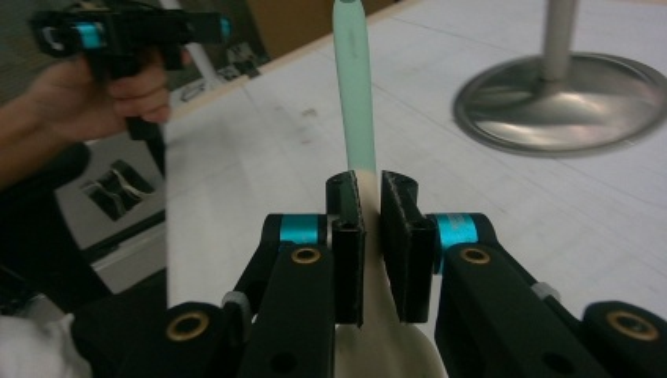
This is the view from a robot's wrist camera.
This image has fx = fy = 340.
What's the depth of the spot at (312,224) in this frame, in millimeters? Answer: Around 82 mm
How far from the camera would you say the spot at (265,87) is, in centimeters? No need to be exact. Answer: Around 47 cm
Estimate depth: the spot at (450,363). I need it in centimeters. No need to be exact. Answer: Around 7 cm
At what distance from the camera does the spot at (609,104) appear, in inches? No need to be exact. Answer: Around 9 in
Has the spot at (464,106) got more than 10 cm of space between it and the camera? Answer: Yes
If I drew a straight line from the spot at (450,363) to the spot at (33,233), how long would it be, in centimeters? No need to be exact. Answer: Around 51 cm
